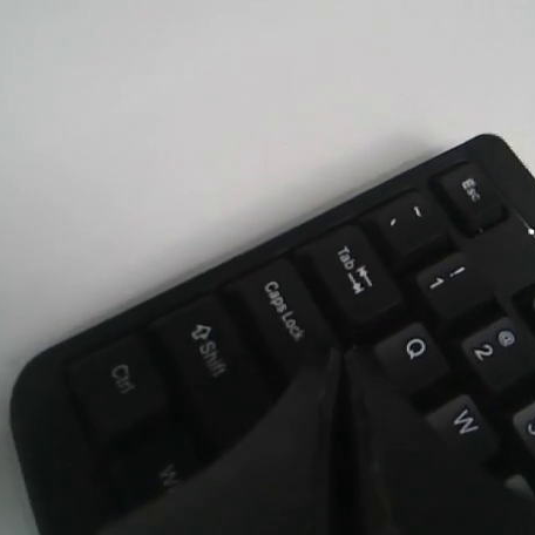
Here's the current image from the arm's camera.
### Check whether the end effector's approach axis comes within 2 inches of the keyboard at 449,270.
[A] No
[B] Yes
[B]

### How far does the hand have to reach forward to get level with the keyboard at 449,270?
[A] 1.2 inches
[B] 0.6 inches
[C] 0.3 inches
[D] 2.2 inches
[A]

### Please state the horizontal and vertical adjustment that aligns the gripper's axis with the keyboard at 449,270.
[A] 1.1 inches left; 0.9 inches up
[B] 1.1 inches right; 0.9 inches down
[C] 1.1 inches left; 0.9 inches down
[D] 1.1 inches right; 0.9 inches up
[D]

